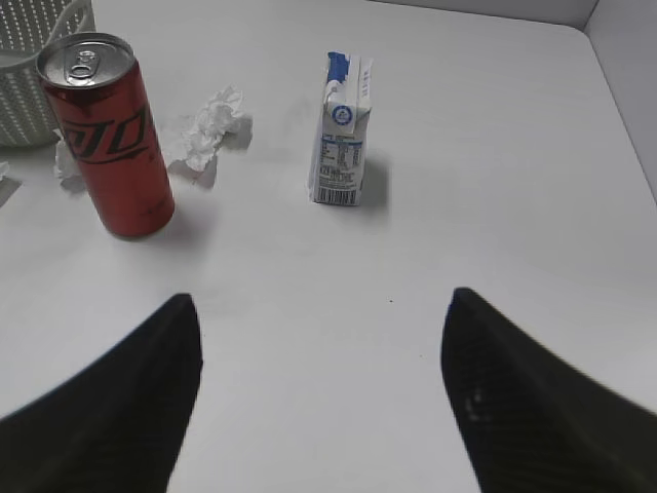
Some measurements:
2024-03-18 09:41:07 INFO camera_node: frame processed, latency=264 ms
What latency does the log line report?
The log line reports a latency of 264 ms.

The surface at 585,268 is less than 30 cm from camera, true? Yes or no?
No.

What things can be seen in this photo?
There is a red drink can, a small blue and white carton, some crumpled white paper and part of a woven-looking basket on a white table, with two dark gripper fingers in front.

Which object, the surface at 46,332 or the surface at 517,106, has more distance to the camera? Tell me briefly.
The surface at 517,106, by depth.

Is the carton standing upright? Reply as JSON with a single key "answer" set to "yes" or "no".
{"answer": "yes"}

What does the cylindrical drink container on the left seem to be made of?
It seems to be made of metal.

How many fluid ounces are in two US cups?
Two US cups hold 16 US fluid ounces.

The milk carton at 343,131: less than 80 cm from camera? Yes or no?
Yes.

camera to the surface at 506,289 distance pls
I need it in centimetres. Tell me briefly.
The camera is 38.3 cm from the surface at 506,289.

